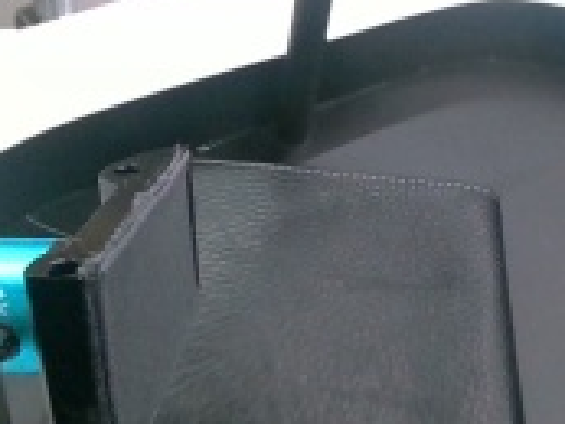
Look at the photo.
Query: distance from camera to the wallet at column 354, row 340? A rough figure will do.
Result: 0.20 metres
Query: Compute the depth of the point at column 292, row 203 in camera coordinates. A rough figure will do.
Result: 0.23 metres
Query: What's the distance from my viewpoint to the point at column 435, row 216? A rough figure will do.
Result: 0.23 metres
Query: depth of the point at column 40, row 57
A rough figure will do.
Result: 0.29 metres
Query: Depth of the point at column 305, row 383 from the viewer? A rough figure will do.
Result: 0.19 metres
Query: What's the depth to the point at column 530, row 275? A rough figure will do.
Result: 0.22 metres
Query: dist the wallet at column 354, row 340 to the point at column 465, row 213? A rough figure will do.
Result: 0.06 metres
Query: From this vantage point, how far off is the point at column 465, row 213? A rough figure will do.
Result: 0.23 metres
